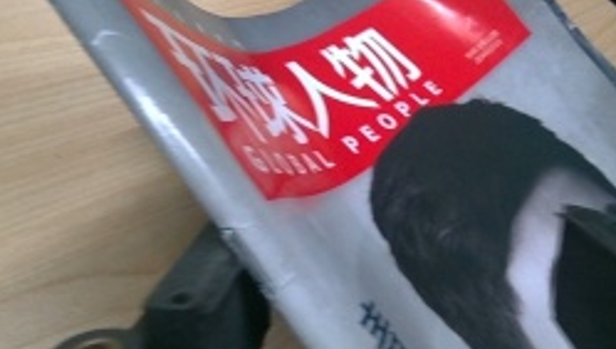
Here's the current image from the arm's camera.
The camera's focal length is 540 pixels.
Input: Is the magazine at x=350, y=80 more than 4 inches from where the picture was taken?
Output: yep
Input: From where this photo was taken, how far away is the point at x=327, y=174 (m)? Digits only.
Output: 0.147
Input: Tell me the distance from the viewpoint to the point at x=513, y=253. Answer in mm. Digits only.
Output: 150
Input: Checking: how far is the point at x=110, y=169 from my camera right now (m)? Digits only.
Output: 0.180
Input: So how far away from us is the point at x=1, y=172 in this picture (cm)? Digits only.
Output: 17.0
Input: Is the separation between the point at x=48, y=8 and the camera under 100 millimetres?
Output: nope
